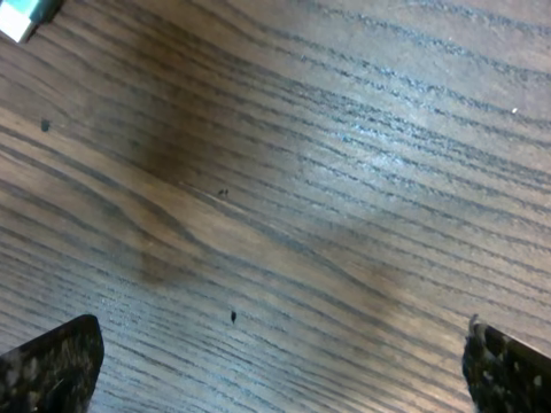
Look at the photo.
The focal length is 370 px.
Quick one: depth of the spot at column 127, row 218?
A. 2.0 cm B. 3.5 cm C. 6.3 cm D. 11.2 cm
D
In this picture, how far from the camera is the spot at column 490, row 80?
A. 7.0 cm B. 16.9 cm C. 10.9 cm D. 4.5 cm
C
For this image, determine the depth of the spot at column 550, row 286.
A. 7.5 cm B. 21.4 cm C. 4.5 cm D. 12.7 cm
D
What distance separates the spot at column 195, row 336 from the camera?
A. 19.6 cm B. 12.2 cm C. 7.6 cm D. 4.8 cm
B
